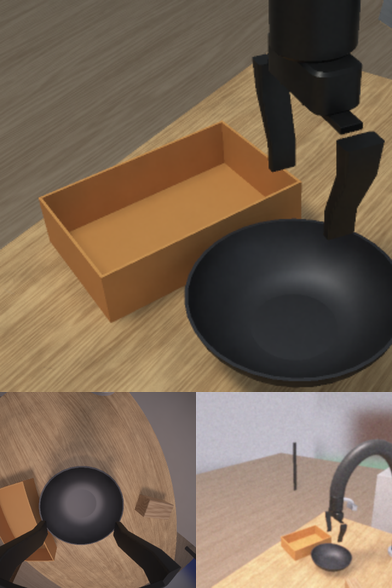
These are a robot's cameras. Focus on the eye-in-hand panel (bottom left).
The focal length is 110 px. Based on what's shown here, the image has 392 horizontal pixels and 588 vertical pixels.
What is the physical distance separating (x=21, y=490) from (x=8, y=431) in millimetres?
170

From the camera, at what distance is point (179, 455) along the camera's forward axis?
427 millimetres

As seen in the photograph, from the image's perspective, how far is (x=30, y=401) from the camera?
17.8 cm

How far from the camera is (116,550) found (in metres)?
0.328

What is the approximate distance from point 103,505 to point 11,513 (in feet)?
0.858

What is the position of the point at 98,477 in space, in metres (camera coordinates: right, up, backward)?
(0.001, 0.027, -0.235)

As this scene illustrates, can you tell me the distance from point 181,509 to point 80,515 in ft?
2.297

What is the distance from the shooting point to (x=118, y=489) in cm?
22.9

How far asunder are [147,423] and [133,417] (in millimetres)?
45

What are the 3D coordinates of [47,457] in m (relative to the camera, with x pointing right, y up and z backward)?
(-0.115, 0.078, -0.226)

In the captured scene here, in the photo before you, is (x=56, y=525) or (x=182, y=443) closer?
(x=56, y=525)

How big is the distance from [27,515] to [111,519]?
0.226 metres

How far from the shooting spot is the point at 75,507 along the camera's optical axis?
26.2 cm

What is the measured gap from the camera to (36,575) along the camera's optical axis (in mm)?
1281

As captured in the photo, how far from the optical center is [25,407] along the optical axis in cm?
18.1

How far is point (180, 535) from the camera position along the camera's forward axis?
1673 millimetres

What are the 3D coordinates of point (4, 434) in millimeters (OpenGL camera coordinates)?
(-241, 156, -183)

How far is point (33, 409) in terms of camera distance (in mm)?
187

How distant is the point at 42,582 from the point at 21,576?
0.456 m
